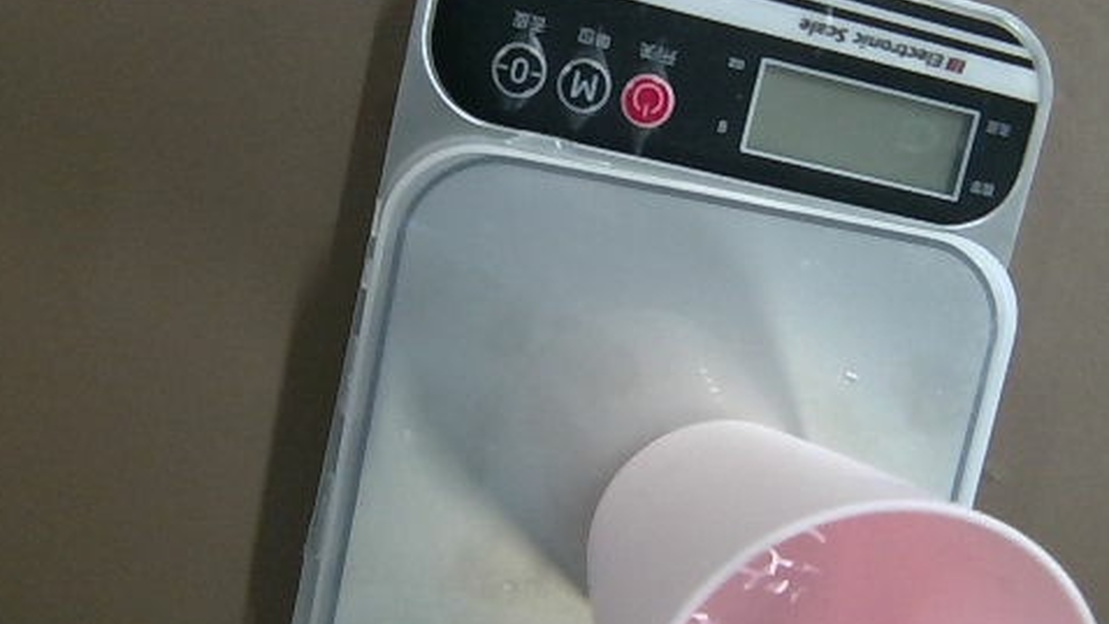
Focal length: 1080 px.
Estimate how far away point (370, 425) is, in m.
0.229
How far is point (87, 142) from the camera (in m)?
0.241
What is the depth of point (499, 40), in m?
0.234
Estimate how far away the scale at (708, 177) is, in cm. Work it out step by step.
Physical span ≈ 14.6 cm
Edge pixels: (354, 325), (984, 452)
Span in pixels = √((984 − 354)² + (452 − 325)²) = 643 px
Distance from the camera = focal length × physical span ÷ span in pixels = 1080 × 14.6 ÷ 643 = 24.5 cm
